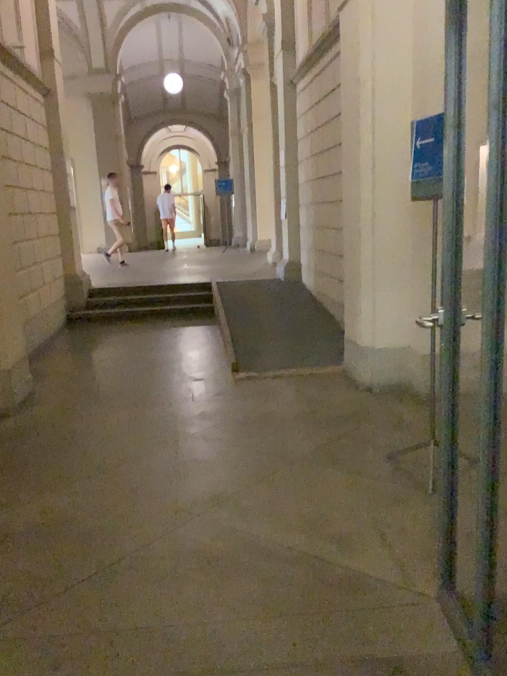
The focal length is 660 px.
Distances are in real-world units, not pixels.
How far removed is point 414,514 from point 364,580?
611 millimetres

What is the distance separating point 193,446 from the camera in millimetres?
4033

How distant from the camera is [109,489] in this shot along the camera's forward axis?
11.3ft

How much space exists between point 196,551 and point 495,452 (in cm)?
145

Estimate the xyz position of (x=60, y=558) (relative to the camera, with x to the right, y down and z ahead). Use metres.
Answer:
(-0.82, 0.93, 2.77)

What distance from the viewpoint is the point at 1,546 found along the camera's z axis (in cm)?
289

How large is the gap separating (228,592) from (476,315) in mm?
1404

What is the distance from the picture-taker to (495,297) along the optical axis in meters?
1.76

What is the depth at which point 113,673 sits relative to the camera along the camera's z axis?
81.0 inches

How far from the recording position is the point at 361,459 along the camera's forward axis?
373 cm

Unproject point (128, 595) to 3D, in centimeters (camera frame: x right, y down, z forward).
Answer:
(-47, 97, 247)

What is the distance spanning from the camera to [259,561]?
2684mm

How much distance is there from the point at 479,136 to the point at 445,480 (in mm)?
1130

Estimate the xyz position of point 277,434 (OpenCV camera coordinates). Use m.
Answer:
(0.15, 0.61, 4.20)

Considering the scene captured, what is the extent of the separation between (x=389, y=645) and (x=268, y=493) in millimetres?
1269

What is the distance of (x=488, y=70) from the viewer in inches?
66.7

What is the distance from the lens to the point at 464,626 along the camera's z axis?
2.18 metres
